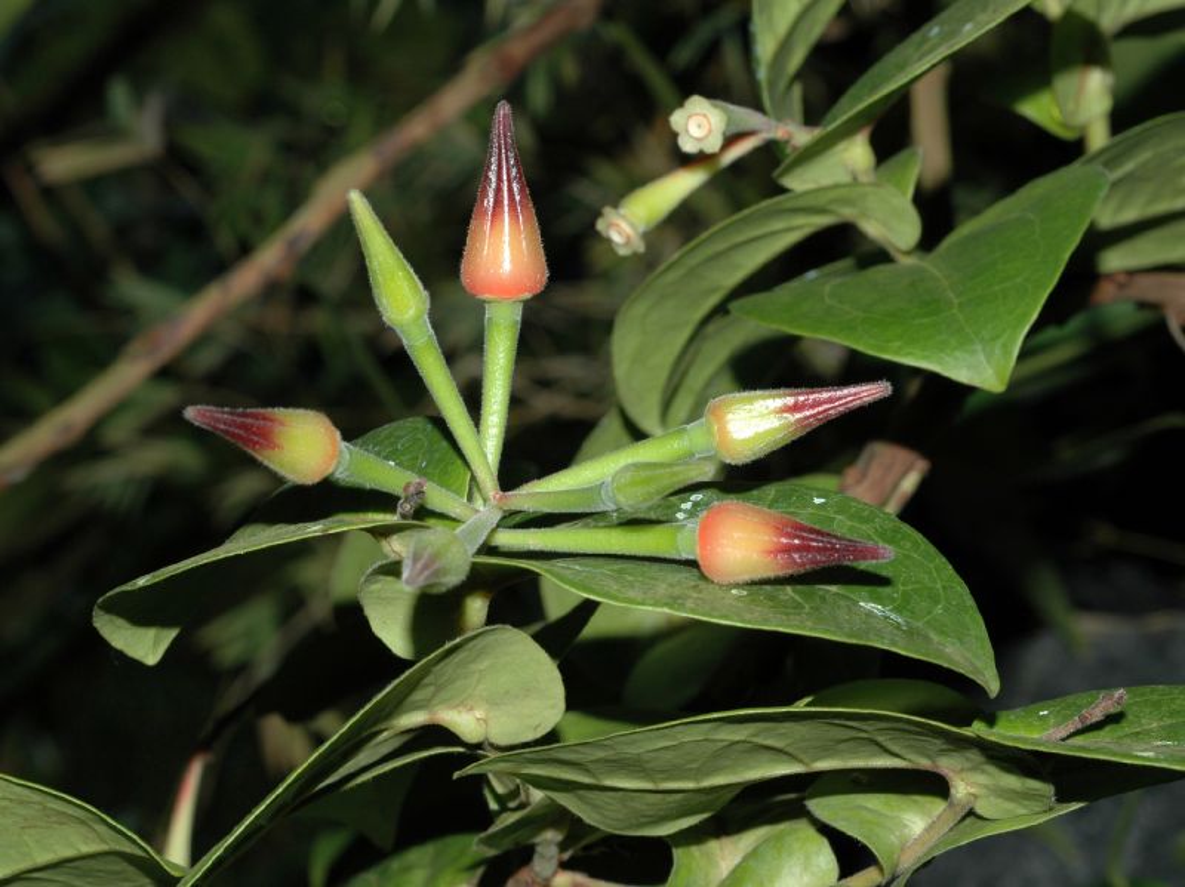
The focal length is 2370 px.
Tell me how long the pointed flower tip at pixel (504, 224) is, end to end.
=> 20 mm
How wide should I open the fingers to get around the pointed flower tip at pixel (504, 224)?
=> 7 mm
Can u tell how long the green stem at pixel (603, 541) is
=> 20 mm
